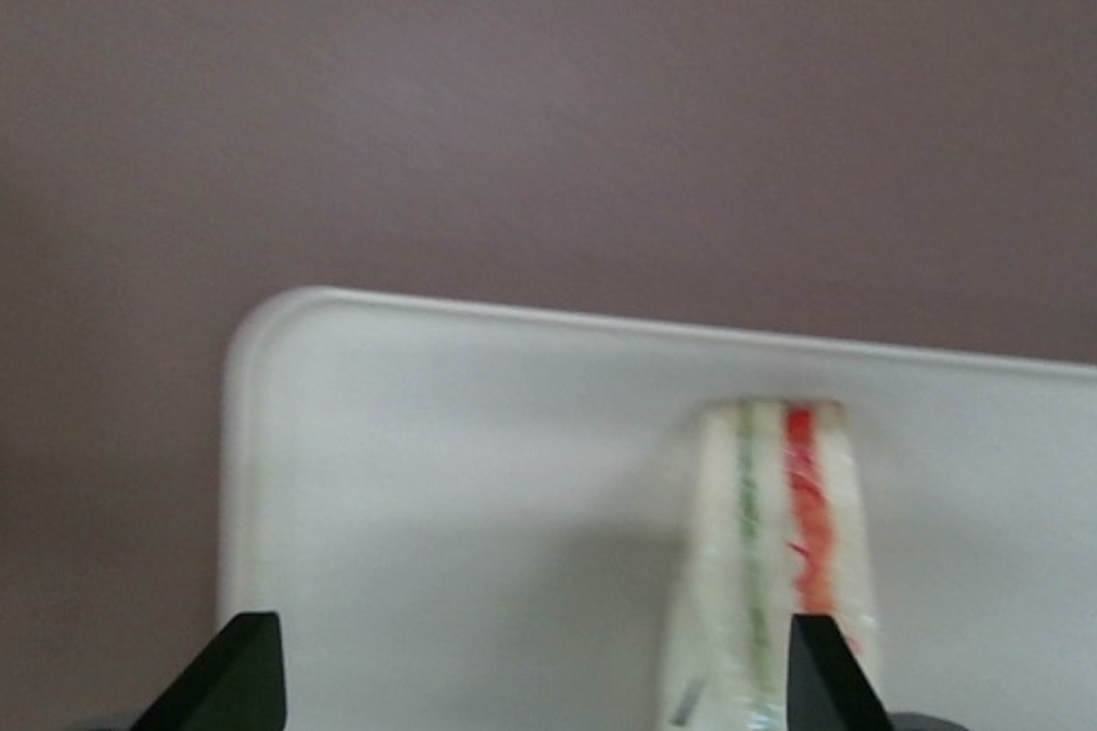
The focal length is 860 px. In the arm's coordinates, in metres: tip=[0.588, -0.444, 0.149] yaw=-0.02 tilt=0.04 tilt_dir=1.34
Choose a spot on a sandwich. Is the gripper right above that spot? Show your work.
Sandwich: at (759, 616)
Where the gripper would land: (567, 445)
Error right in the picture ≈ 0.061 m
Error up in the picture ≈ -0.045 m
Picture right, in the arm's axes = (cos(yaw), sin(yaw)) = (cos(-0.02), sin(-0.02)) = (1.000, -0.020)
Picture up, in the arm's axes = (-sin(yaw), cos(yaw)) = (0.020, 1.000)
Move = error right × picture right + error up × picture up = 0.061 × (1.000, -0.020) + (-0.045) × (0.020, 1.000) = (0.060, -0.046) m
Target = tip + move = (0.588, -0.444) + (0.060, -0.046) = (0.648, -0.490) m
Length of the move = √(0.060² + (-0.046)²) = 0.076 m
Lined up (within 0.02 m)? 0.076 ≥ 0.02, so no
